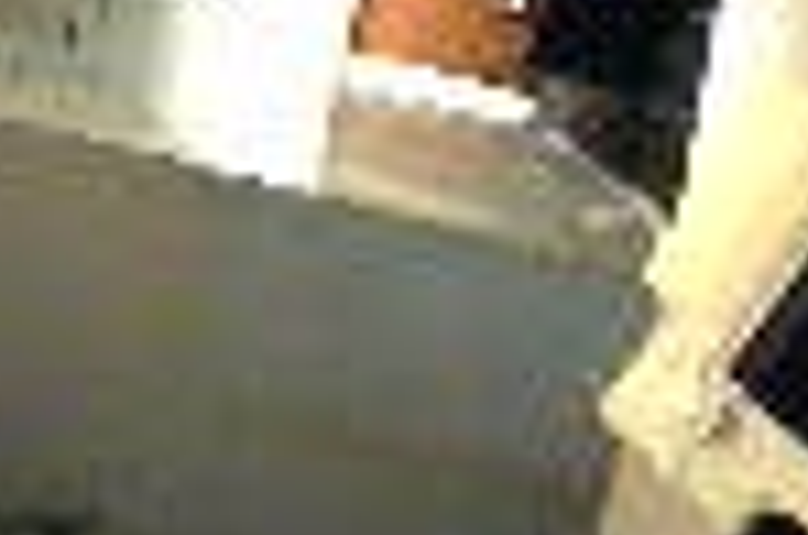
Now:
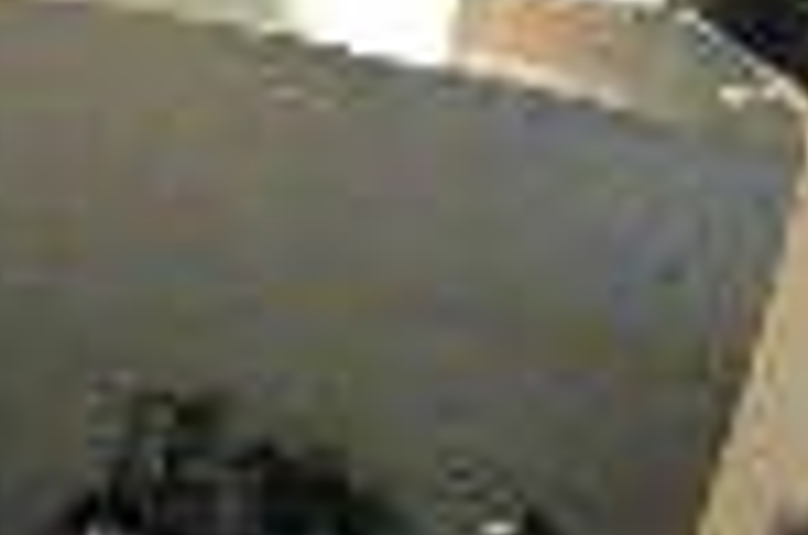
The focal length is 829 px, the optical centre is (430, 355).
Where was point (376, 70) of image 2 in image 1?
[246, 184]
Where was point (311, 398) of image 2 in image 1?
[174, 518]
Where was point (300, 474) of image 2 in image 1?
out of view
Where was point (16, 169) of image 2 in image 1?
out of view
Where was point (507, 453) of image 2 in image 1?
out of view
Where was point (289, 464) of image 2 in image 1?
out of view
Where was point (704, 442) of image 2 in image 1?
out of view
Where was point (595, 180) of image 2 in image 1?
[460, 302]
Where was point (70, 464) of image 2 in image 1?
out of view
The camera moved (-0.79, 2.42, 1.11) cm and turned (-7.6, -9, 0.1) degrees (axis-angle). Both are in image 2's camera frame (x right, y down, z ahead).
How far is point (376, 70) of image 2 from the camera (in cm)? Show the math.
In image 1: (246, 184)
Lens distortion: too large to triangulate
Estimated depth ≈ 179.9 cm
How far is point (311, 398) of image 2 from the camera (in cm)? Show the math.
In image 1: (174, 518)
Lens distortion: small
With the camera's turn undone = (174, 518) rotated by (7.6, 9, -0.1) degrees = (314, 403)
Shift in y = 403 - 398 = 5 px, too small to triangulate
Estimated depth ≈ 212.6 cm
